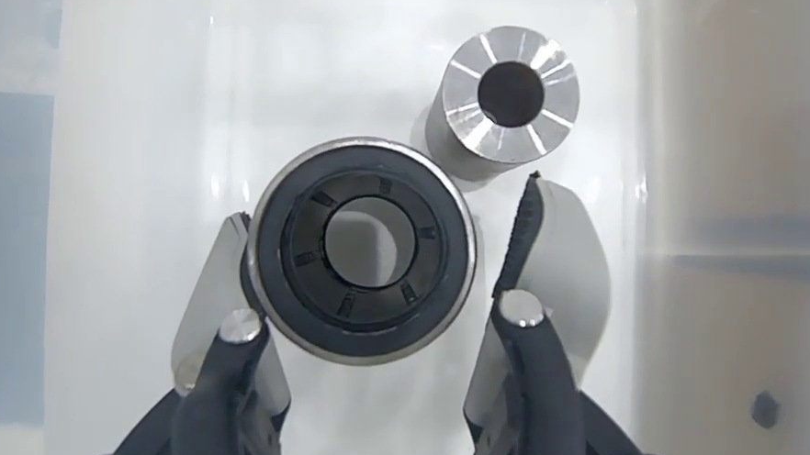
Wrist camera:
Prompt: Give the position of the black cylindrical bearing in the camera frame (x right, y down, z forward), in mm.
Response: [-13, 25, 100]

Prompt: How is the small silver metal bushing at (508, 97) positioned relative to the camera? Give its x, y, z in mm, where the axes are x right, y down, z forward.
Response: [27, -31, 119]

